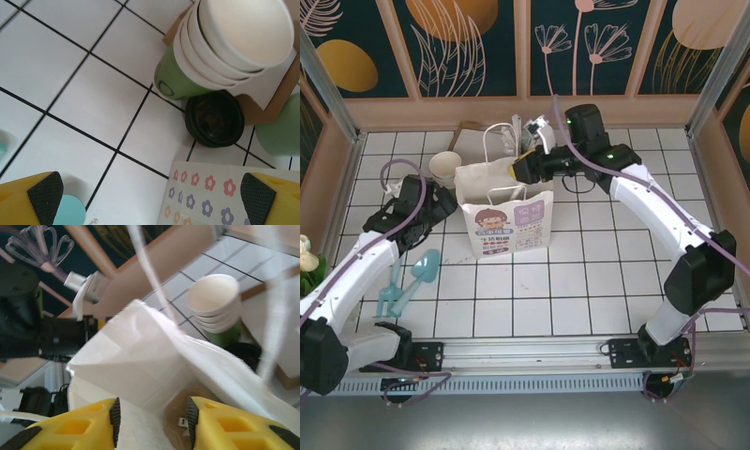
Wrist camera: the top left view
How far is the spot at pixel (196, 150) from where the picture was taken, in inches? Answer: Around 11.1 inches
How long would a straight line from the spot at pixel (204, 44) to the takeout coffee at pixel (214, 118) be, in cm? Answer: Around 15.7 centimeters
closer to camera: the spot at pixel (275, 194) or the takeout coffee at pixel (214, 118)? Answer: The spot at pixel (275, 194)
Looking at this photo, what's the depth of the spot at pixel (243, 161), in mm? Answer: Around 308 millimeters
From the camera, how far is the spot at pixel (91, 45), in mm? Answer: Around 260 millimeters
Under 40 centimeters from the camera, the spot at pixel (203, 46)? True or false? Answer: True
